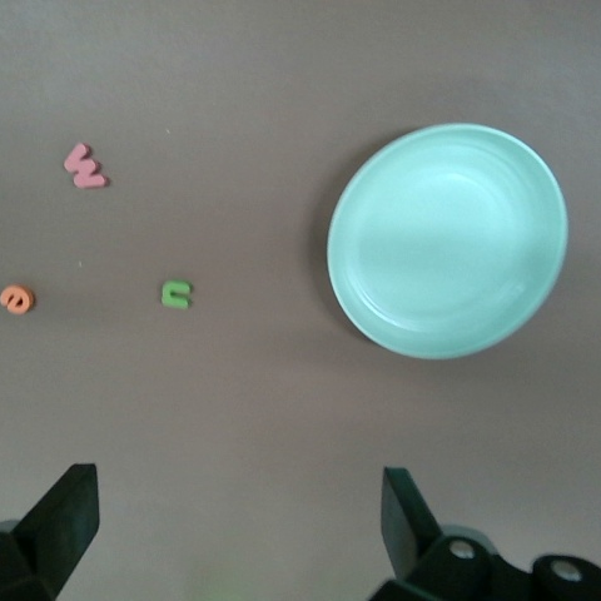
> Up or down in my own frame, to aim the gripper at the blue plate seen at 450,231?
Up
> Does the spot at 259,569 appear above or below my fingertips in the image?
Below
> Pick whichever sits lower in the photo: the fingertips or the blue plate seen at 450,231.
The fingertips
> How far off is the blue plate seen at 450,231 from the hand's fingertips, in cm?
Roughly 32 centimeters
